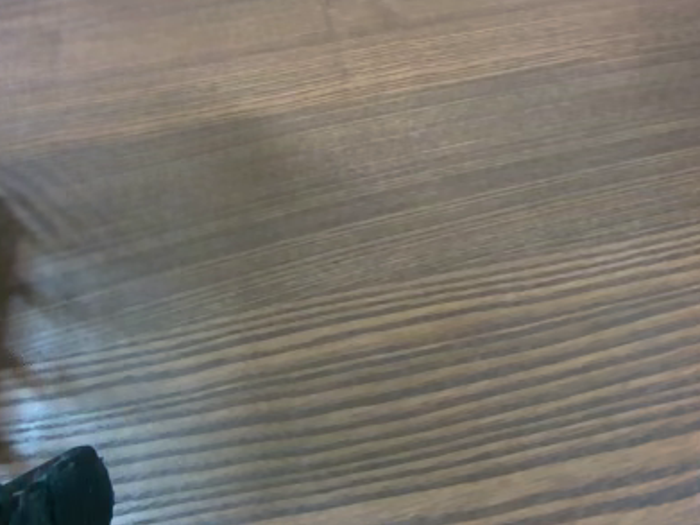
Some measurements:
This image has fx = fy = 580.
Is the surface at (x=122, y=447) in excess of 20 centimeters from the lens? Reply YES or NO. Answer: YES.
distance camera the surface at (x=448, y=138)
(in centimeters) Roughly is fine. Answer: Approximately 31 centimeters.
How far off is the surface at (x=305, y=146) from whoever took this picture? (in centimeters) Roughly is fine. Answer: Approximately 32 centimeters.
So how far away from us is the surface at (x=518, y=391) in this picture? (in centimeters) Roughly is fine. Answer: Approximately 24 centimeters.
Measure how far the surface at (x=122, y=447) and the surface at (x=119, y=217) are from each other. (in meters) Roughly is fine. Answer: Approximately 0.11 meters.
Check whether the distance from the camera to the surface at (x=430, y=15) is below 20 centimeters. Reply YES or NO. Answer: NO.
